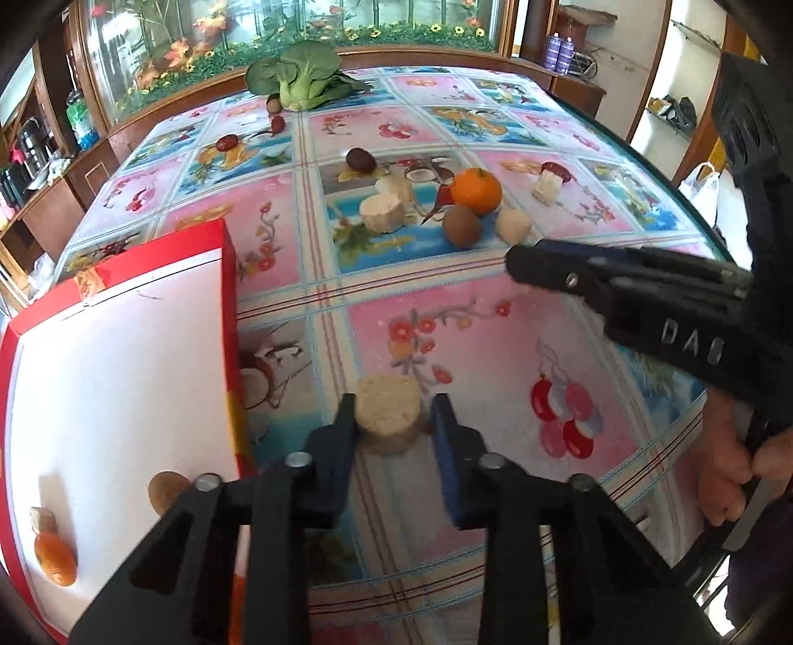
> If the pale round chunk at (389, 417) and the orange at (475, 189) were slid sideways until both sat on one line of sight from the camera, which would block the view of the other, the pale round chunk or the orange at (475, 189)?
The pale round chunk
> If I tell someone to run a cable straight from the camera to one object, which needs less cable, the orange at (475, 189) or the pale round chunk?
The pale round chunk
